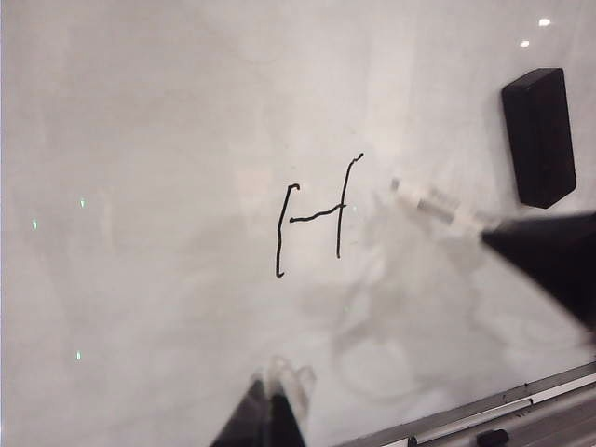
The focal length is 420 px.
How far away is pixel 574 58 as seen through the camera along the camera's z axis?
413 millimetres

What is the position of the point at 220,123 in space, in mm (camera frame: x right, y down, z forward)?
(-58, -69, 288)

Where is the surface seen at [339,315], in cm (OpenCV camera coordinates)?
(3.0, 8.1, 37.5)

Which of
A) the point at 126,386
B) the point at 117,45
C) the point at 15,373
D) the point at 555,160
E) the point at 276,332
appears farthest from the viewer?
the point at 555,160

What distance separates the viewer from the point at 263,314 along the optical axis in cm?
34.2

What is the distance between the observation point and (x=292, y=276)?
34.4cm

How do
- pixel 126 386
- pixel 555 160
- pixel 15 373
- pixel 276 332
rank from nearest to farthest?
1. pixel 15 373
2. pixel 126 386
3. pixel 276 332
4. pixel 555 160

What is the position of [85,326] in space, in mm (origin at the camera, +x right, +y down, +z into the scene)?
(-149, 69, 287)

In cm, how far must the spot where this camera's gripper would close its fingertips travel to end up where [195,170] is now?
21.9

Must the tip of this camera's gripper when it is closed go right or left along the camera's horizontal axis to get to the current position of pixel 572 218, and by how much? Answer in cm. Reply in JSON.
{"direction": "right", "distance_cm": 17.6}

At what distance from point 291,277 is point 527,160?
248 millimetres

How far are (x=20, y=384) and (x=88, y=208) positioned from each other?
127mm

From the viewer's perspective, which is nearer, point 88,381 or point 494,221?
point 88,381

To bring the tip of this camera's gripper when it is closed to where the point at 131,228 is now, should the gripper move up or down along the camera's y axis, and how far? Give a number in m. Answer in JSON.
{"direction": "up", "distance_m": 0.035}

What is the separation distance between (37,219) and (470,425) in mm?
480

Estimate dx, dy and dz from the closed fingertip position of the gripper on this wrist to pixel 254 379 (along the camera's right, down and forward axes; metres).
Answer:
(-0.034, 0.092, 0.261)

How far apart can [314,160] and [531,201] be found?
236mm

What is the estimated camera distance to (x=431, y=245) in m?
0.400

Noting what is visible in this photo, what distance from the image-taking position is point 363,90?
327mm

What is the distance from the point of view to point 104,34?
0.247 m

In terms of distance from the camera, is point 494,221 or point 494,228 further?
point 494,221

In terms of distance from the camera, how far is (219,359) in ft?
1.104

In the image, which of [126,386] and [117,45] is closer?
[117,45]

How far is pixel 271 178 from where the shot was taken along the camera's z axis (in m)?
0.314

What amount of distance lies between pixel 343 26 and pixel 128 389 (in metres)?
0.307

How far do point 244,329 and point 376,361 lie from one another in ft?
0.479

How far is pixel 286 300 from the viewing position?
34.8 centimetres
